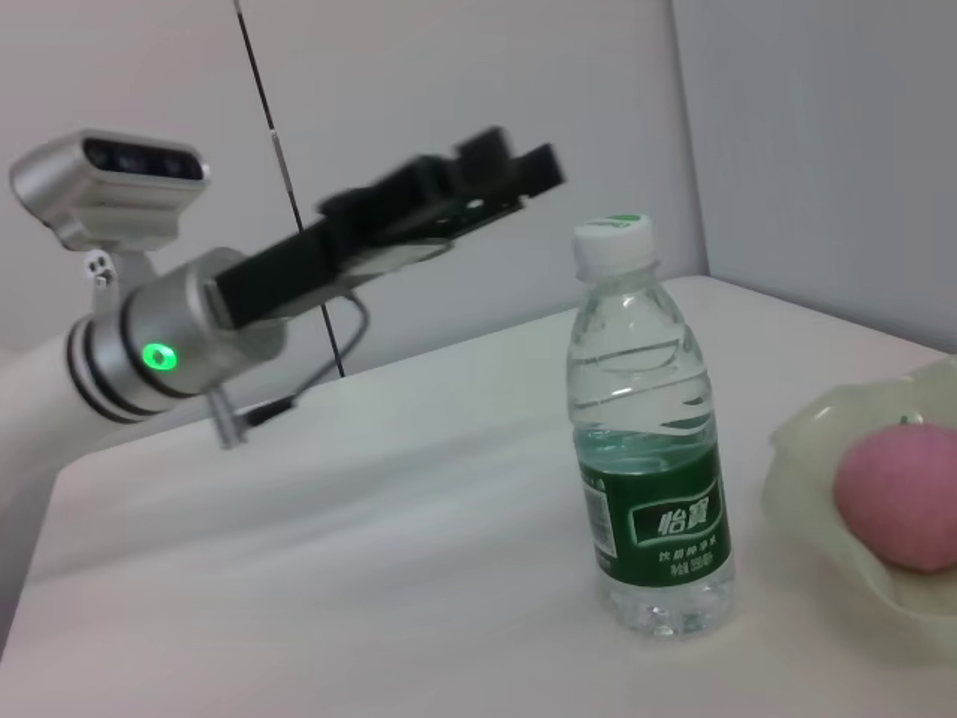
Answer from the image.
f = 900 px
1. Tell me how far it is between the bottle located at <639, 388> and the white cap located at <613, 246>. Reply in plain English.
Approximately 0.057 m.
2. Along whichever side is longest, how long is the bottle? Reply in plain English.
Maybe 0.180 m.
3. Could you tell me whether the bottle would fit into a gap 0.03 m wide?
nope
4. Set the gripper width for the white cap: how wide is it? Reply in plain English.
0.031 m wide.
